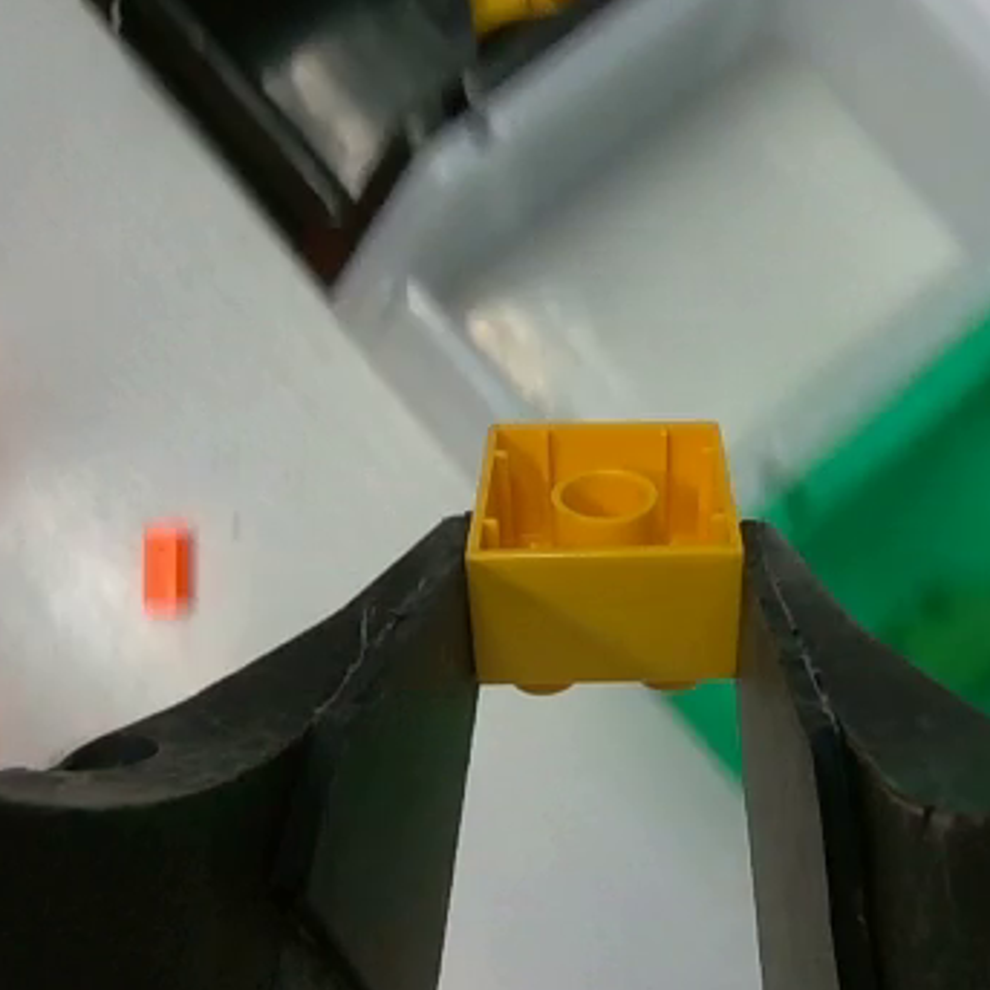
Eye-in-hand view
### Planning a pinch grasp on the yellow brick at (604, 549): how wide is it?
around 32 millimetres

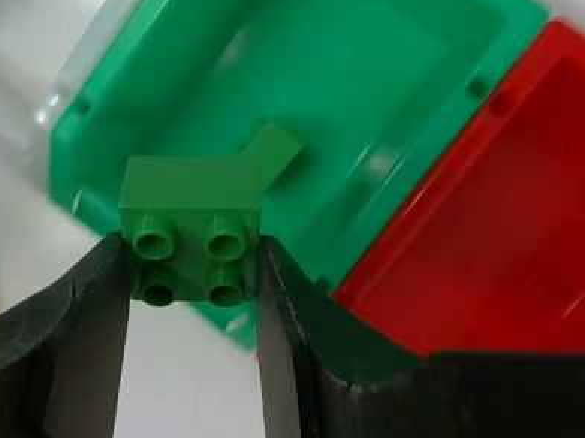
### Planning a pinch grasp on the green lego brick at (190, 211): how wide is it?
around 31 millimetres

